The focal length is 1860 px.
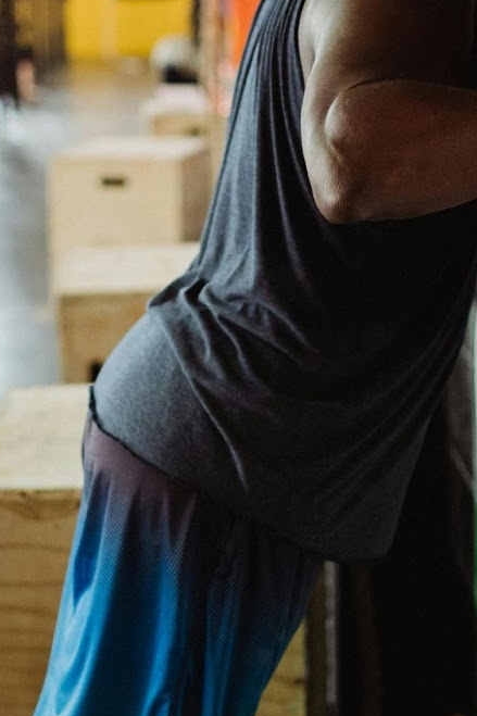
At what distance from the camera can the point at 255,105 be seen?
1.73 m

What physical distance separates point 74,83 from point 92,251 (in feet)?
48.5

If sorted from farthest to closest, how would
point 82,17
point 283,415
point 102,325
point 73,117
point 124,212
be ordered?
point 82,17
point 73,117
point 124,212
point 102,325
point 283,415

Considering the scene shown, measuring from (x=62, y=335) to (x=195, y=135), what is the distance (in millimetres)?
3580

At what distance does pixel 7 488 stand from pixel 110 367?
0.71 metres

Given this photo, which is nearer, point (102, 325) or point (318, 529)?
point (318, 529)

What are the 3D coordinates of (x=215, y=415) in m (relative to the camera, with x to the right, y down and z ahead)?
(-0.02, 0.06, 1.78)

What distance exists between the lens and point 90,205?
592cm

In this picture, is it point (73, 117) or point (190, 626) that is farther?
point (73, 117)

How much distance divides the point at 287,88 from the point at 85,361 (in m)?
2.33

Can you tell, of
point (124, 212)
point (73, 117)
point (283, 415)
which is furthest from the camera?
point (73, 117)

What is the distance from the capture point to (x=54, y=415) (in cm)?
303

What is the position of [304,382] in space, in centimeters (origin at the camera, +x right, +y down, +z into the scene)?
(6, 2, 178)

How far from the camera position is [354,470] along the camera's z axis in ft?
6.02

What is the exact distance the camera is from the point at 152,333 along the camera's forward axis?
185 centimetres

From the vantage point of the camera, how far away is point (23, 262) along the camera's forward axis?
803 centimetres

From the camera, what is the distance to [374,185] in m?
1.51

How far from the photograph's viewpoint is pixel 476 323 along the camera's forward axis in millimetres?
2628

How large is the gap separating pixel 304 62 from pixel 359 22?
11 cm

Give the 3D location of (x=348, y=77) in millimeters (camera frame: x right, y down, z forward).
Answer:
(88, -226, 1505)

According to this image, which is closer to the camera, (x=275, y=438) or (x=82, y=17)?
(x=275, y=438)

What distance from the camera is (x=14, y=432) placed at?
2.91m

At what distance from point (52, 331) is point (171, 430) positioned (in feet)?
15.3
